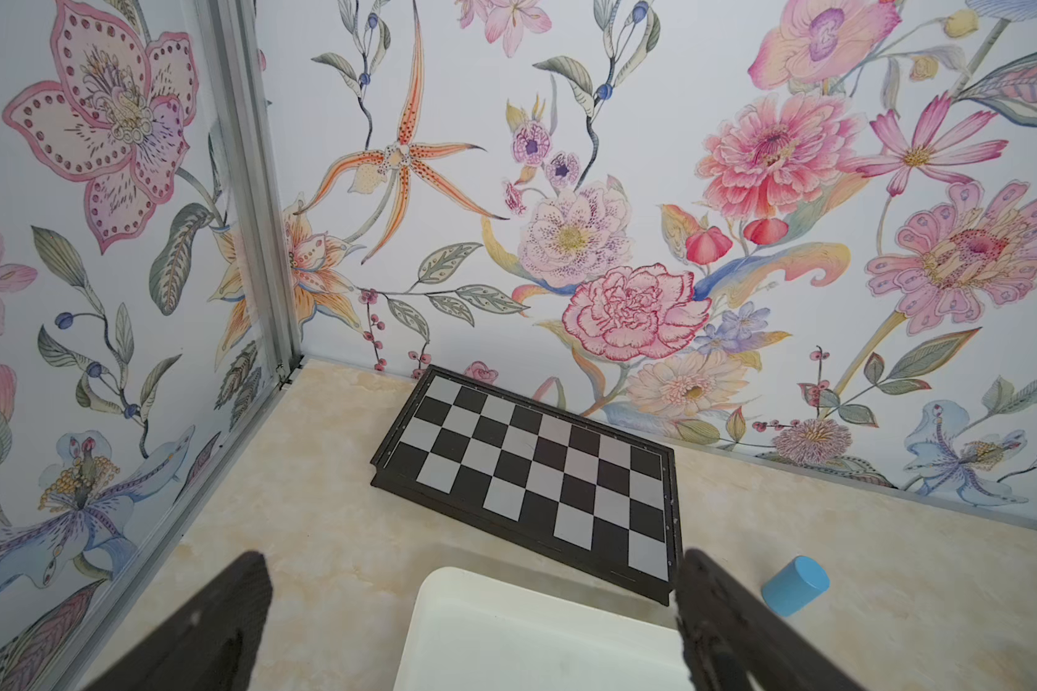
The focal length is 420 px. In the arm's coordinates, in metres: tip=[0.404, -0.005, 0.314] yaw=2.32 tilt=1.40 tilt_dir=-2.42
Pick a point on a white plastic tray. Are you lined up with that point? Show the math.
White plastic tray: at (529, 651)
Spot straight below the gripper: below the picture
Gap right in the picture ≈ 0.090 m
Gap up in the picture ≈ 0.086 m
Picture right, in the arm's axes = (cos(yaw), sin(yaw)) = (cos(2.32), sin(2.32)) = (-0.681, 0.732)
Picture up, in the arm's axes = (-sin(yaw), cos(yaw)) = (-0.732, -0.681)
Move = gap right · picture right + gap up · picture up = 0.090 · (-0.681, 0.732) + 0.086 · (-0.732, -0.681) = (-0.124, 0.007) m
New position = tip + move = (0.404, -0.005) + (-0.124, 0.007) = (0.280, 0.002) m
Length of the move = √((-0.124)² + 0.007²) = 0.124 m
Lined up (within 0.02 m)? 0.124 ≥ 0.02, so no
